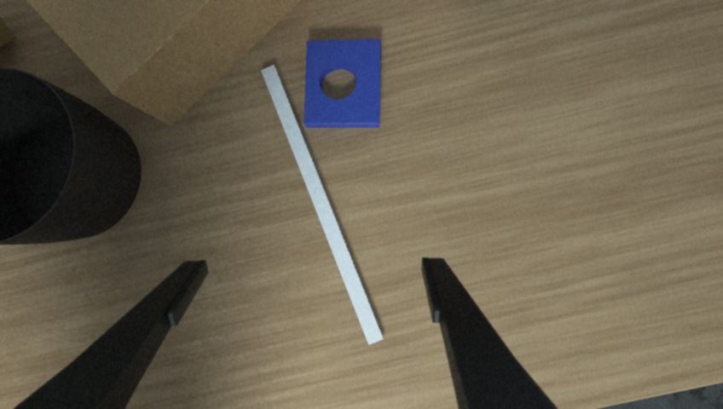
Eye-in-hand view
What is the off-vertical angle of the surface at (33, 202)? Around 90 deg
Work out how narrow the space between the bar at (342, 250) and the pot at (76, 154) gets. Around 4.7 inches
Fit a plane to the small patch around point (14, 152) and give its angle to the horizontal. Around 82 deg
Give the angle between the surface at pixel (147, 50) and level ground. Around 1 deg
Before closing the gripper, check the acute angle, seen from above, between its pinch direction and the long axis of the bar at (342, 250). Around 69 deg
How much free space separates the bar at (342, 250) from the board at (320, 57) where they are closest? Around 0.2 inches
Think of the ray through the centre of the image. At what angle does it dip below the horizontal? Around 82 deg
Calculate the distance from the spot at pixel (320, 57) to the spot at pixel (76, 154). Around 7.3 inches
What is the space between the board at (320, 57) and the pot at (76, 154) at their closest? Around 5.5 inches
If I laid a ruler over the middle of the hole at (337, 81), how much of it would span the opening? Around 1.2 inches
